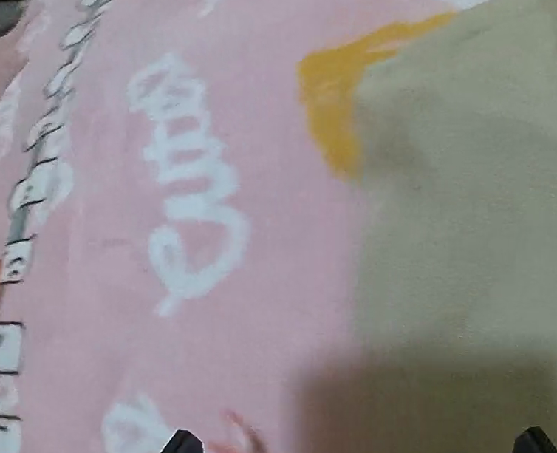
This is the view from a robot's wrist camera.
Report the point-to-point distance between pixel (86, 29) and pixel (247, 341). Report lengths in cm. -> 36.3 cm
How far into the scene is pixel (86, 29), counting from the camera? Report lengths in cm. -> 38.4 cm
Not the pixel distance, the real one: how far is pixel (73, 301) from pixel (332, 112)? Report lengths in cm. -> 17.8 cm
